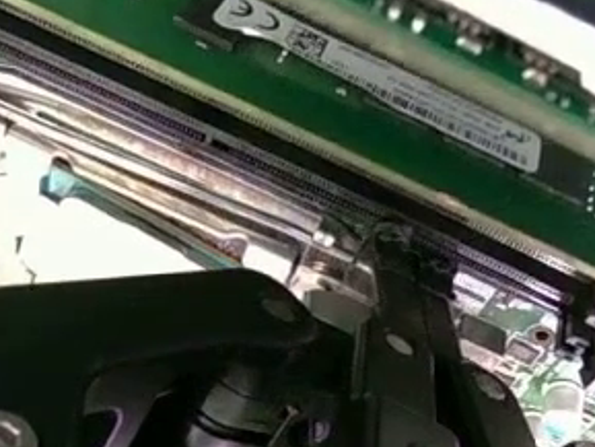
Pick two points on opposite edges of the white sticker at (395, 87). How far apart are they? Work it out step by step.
Actual span ≈ 4.7 cm
Opposite edges: (222, 4), (538, 156)
Span in pixels = √((538 − 222)² + (156 − 4)²) = 351 px
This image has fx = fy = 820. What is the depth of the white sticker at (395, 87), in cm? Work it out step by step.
Distance from the camera = focal length × actual span / span in pixels = 820 × 4.7 / 351 = 11.0 cm
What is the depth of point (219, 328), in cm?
10.2
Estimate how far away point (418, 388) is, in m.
0.109
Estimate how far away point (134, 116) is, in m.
0.143
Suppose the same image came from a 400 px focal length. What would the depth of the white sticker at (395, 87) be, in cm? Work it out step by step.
Distance from the camera = focal length × actual span / span in pixels = 400 × 4.7 / 351 = 5.4 cm
